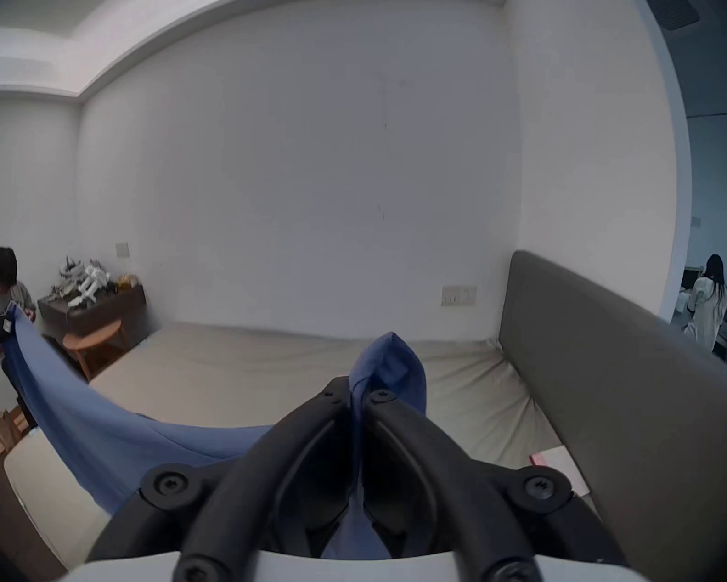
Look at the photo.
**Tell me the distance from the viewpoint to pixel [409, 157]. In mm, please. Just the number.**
1029

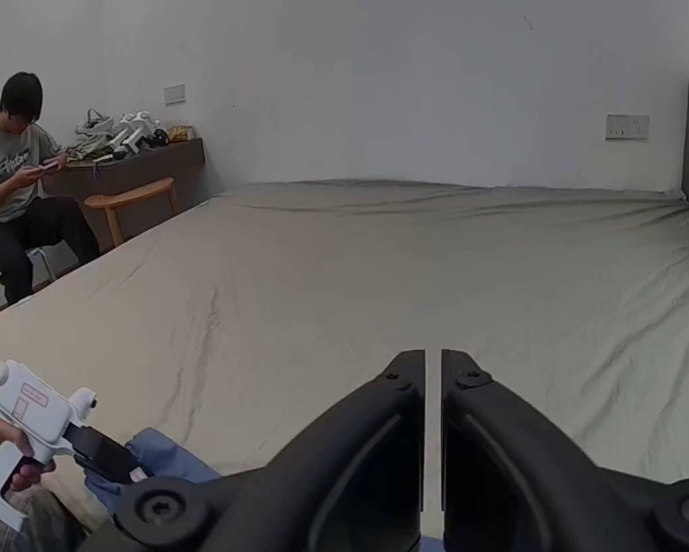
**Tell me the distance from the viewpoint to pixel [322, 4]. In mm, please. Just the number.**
1299

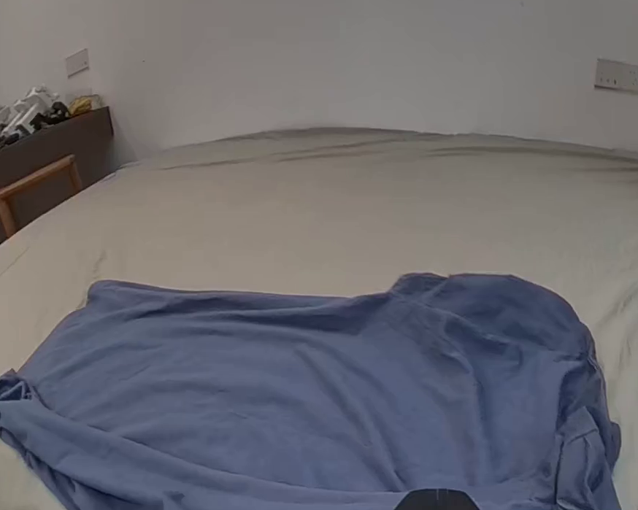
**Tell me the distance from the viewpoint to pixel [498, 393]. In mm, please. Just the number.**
315

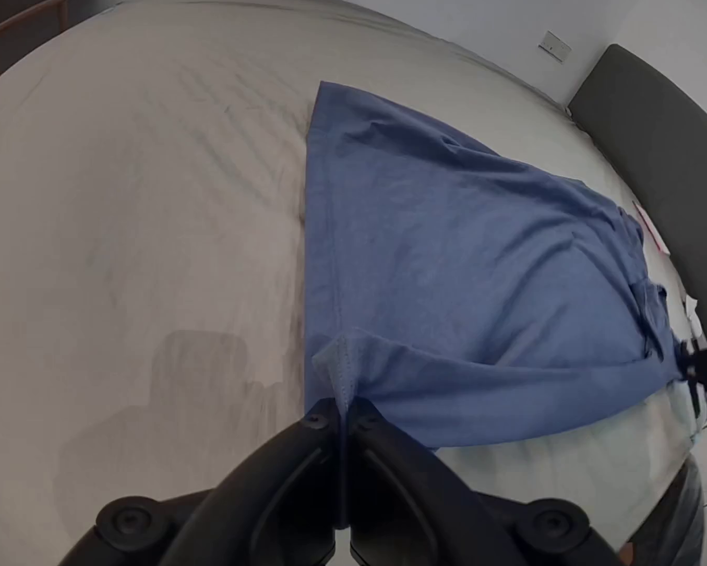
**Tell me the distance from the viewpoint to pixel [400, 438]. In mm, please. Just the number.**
79

